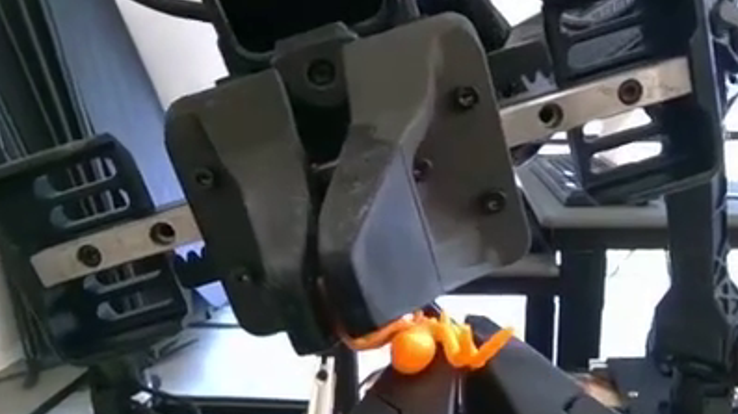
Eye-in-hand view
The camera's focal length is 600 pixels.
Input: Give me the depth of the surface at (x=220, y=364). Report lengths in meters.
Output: approx. 2.619m
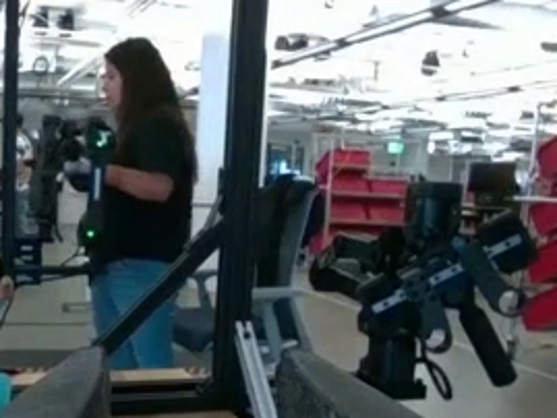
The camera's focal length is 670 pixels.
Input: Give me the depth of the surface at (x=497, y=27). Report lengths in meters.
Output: approx. 5.290m
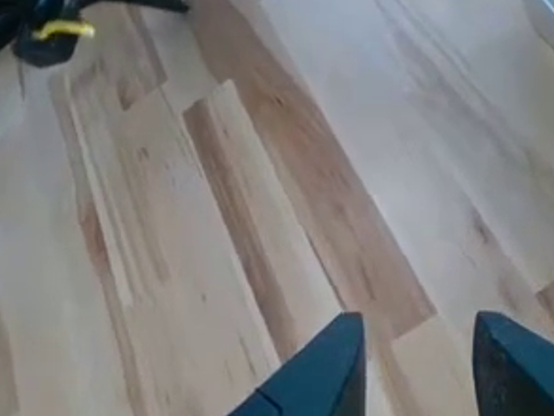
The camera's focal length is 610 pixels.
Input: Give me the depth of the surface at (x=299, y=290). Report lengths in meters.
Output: approx. 0.344m
